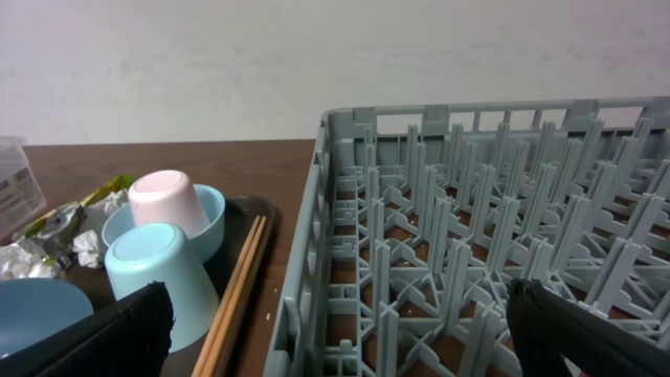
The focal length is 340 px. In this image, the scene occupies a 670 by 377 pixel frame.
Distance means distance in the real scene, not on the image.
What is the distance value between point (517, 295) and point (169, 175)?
0.325m

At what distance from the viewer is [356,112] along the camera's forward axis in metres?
0.430

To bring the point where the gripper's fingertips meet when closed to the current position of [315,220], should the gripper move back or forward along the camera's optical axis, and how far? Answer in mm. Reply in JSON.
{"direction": "forward", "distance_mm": 161}

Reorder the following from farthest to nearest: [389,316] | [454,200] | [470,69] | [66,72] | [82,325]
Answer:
1. [66,72]
2. [470,69]
3. [454,200]
4. [389,316]
5. [82,325]

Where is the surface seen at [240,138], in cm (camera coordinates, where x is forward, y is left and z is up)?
(62.1, 16.8, 8.8)

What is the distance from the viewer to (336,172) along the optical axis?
0.469 meters

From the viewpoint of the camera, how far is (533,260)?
27.9cm

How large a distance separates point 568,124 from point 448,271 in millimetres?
287

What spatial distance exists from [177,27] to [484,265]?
1.804 feet

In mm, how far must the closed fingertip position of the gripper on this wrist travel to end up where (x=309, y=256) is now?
125

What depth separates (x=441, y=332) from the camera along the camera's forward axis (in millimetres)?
265

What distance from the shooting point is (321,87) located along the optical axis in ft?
1.837

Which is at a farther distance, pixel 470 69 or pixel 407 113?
pixel 470 69

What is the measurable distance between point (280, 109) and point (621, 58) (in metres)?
0.527

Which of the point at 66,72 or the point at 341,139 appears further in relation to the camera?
the point at 66,72

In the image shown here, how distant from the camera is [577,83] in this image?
0.518 meters

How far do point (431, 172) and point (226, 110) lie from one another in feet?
1.319

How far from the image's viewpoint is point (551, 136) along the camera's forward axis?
0.387 m

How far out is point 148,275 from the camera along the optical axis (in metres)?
0.233

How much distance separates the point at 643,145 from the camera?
39.9cm

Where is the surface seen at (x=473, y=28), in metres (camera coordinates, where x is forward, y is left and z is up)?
(0.496, -0.208, 0.232)

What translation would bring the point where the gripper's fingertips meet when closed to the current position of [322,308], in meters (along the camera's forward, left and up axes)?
(0.168, 0.007, -0.059)

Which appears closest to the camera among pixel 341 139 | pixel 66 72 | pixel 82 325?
pixel 82 325

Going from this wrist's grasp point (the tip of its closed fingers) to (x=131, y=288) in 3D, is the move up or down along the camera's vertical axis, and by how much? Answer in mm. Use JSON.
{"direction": "down", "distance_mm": 36}

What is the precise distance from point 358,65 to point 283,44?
0.123 m

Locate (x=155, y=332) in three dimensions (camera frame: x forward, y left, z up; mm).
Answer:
(87, 46, -38)

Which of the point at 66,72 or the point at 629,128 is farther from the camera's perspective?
the point at 66,72
